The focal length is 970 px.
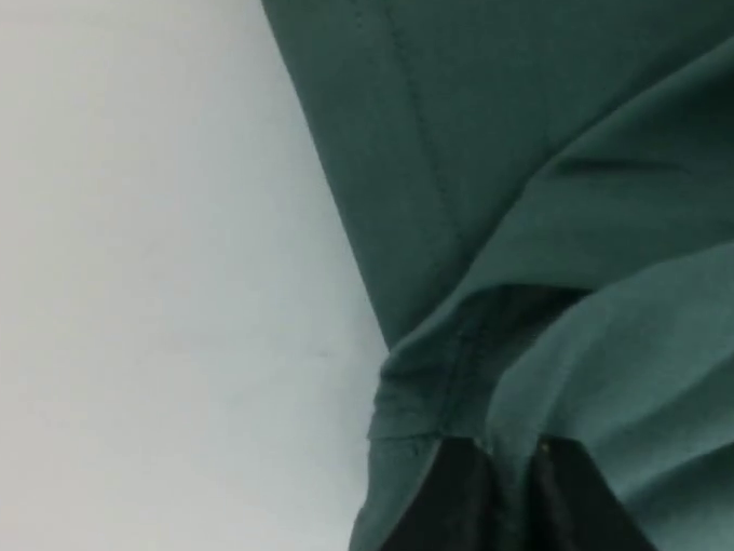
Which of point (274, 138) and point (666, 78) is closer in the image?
point (666, 78)

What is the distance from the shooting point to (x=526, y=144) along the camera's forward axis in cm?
17.2

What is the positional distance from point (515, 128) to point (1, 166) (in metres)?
0.103

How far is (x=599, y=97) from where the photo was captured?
0.167m

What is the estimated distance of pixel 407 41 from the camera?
0.562 feet

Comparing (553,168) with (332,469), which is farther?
(332,469)

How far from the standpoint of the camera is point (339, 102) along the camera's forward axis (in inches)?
6.97

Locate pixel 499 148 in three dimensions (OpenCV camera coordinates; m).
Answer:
(0.024, -0.023, 0.173)

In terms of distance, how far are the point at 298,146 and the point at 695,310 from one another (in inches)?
3.24

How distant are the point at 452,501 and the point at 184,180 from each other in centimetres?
11.8

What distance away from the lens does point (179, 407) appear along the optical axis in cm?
21.1

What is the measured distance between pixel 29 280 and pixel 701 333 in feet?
0.441

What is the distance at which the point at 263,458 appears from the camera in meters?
0.210

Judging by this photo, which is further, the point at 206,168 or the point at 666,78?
the point at 206,168

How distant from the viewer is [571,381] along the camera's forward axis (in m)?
0.147

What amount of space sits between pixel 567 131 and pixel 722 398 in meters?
0.054

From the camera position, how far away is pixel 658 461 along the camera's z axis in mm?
165

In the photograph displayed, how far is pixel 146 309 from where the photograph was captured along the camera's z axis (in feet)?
0.677

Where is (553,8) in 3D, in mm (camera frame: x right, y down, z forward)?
(32, -46, 166)

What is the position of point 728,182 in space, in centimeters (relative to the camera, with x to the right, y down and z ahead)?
(6.2, -1.6, 16.3)

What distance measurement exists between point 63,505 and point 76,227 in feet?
0.204
